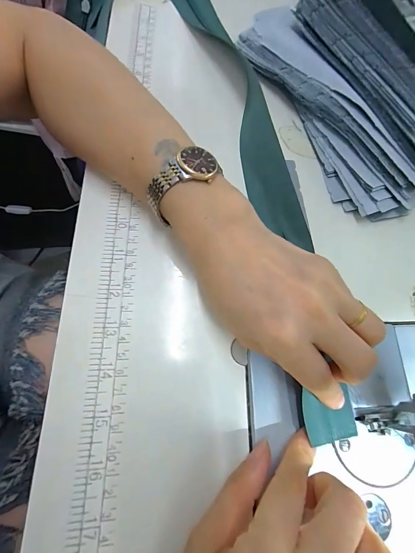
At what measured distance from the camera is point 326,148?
263mm

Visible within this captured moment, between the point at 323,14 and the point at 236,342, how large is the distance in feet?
1.214

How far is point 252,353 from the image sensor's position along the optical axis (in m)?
0.211

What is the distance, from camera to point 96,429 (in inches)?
7.54

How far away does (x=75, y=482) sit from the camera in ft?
0.600

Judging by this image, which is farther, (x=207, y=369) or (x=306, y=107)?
(x=306, y=107)

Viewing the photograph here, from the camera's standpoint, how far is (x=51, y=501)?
0.587ft

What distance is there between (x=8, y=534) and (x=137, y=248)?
339 millimetres

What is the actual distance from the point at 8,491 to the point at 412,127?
570 mm

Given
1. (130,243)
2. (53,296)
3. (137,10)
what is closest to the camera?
(130,243)

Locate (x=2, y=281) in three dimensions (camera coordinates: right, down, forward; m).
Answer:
(-0.246, 0.004, 0.389)

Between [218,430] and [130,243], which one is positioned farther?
[130,243]

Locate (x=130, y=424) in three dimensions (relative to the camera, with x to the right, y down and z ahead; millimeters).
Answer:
(-45, 88, 193)

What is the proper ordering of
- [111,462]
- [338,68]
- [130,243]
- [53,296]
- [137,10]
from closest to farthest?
[111,462]
[130,243]
[338,68]
[137,10]
[53,296]

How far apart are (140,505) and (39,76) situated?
27.6 centimetres

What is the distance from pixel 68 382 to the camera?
0.197 meters

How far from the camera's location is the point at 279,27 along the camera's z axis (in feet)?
0.926

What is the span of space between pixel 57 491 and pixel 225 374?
0.358 ft

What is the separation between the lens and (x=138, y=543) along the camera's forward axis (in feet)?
0.580

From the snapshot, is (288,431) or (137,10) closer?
(288,431)

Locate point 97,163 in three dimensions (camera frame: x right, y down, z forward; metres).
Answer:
(-0.080, -0.084, 0.225)

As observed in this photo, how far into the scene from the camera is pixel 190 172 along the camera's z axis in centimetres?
19.2

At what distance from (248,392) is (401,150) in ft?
0.803
